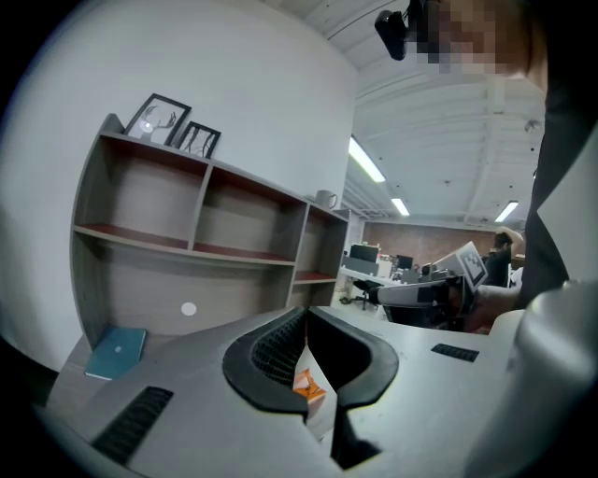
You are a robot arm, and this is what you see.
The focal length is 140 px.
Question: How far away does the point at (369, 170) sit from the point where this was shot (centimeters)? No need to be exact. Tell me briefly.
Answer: The point at (369, 170) is at a depth of 200 cm.

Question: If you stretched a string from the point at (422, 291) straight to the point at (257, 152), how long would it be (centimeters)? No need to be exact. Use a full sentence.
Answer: In the real scene, the point at (422, 291) and the point at (257, 152) are separated by 59 cm, point to point.

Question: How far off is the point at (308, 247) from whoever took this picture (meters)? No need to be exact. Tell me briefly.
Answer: The point at (308, 247) sits 0.67 m from the camera.

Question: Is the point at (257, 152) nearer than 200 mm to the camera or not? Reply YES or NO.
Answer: NO.

